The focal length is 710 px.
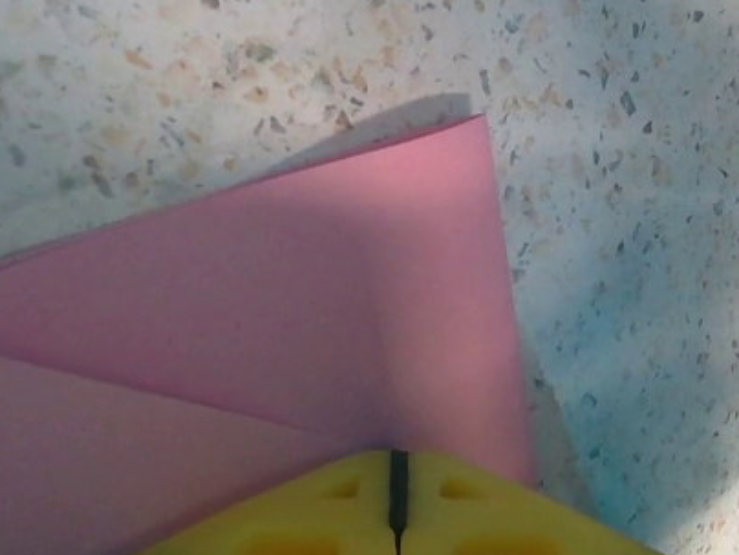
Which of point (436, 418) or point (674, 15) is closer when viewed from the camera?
point (436, 418)

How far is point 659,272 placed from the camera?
5.28 inches

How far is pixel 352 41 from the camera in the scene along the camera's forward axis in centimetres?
8.4

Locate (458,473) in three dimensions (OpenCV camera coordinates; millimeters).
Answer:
(10, 22, 84)

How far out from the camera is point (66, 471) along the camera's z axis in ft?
0.233

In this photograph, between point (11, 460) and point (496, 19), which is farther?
point (496, 19)

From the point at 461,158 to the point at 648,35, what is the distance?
0.169 feet

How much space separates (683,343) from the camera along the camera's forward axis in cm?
14.3

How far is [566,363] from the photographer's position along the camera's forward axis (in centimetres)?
12.0

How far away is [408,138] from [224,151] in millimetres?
26

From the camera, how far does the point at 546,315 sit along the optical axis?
0.375ft

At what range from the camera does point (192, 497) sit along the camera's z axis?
8.0 cm

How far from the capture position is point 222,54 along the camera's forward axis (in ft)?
0.245

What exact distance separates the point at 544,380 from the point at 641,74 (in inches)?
2.20

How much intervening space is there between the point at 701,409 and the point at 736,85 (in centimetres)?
6.9

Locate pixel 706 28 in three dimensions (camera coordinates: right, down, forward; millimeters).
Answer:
(66, -48, 133)

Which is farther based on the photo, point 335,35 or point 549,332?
point 549,332

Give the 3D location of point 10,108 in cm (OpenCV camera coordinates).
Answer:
(-3.2, -1.5, 6.3)

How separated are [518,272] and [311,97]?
0.045 metres

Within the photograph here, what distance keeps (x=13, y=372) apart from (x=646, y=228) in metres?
0.106

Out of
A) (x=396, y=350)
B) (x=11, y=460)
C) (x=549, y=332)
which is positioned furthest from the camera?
(x=549, y=332)

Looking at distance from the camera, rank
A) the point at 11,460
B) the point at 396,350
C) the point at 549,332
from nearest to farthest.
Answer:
the point at 11,460, the point at 396,350, the point at 549,332

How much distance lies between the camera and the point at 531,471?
0.117 metres
